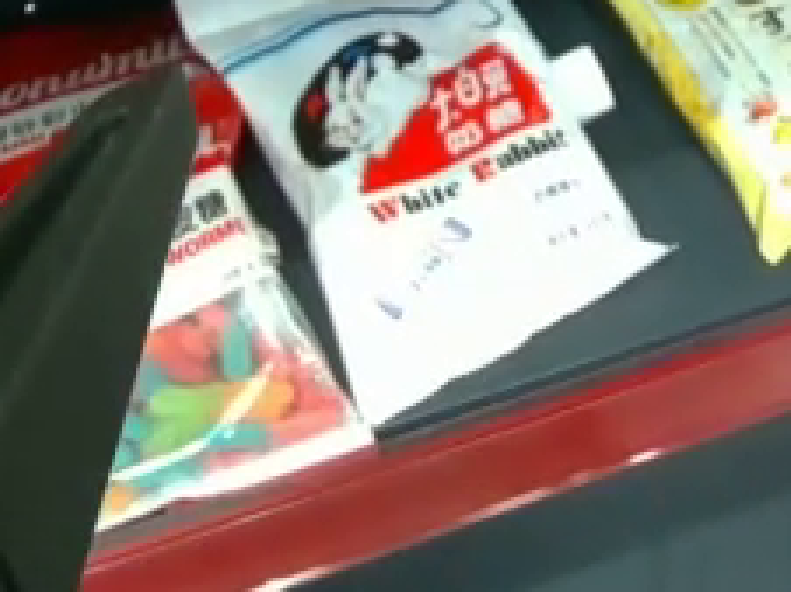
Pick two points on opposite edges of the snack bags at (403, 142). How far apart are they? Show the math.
Actual span ≈ 14.5 cm
Edges: (283, 198), (589, 58)
Span in the image = sqrt((589 - 283)^2 + (198 - 58)^2) = 337 px
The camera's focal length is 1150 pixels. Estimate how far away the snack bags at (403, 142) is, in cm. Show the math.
Distance from the camera = focal length * actual span / span in the image = 1150 * 14.5 / 337 = 49.5 cm
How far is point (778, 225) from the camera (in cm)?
46.9
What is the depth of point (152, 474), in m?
0.403
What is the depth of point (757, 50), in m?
0.514
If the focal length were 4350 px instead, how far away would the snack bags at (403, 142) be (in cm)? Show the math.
Distance from the camera = focal length * actual span / span in the image = 4350 * 14.5 / 337 = 187.2 cm
